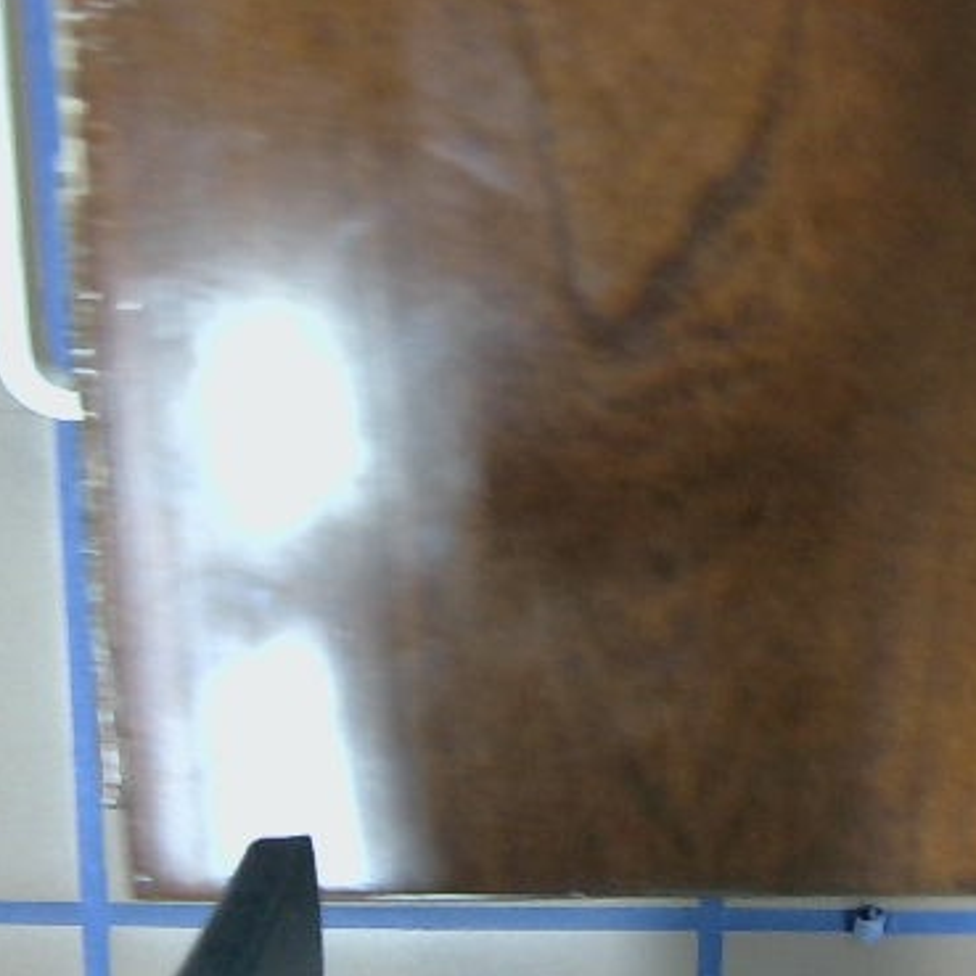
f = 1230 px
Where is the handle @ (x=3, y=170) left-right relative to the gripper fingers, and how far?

Left: 14.9 cm

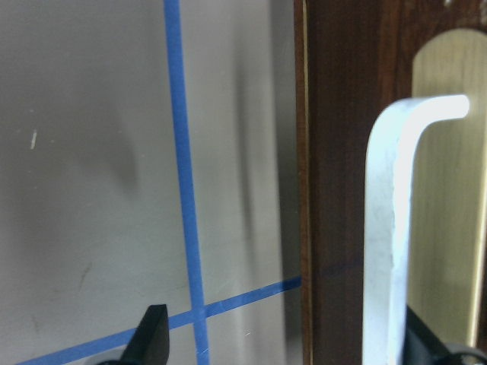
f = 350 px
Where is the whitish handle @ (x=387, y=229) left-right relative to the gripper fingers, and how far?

Right: 3.7 cm

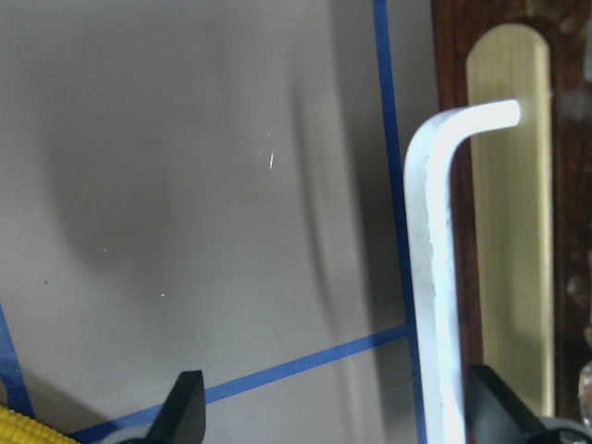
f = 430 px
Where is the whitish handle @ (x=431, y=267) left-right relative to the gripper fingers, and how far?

Right: 2.7 cm

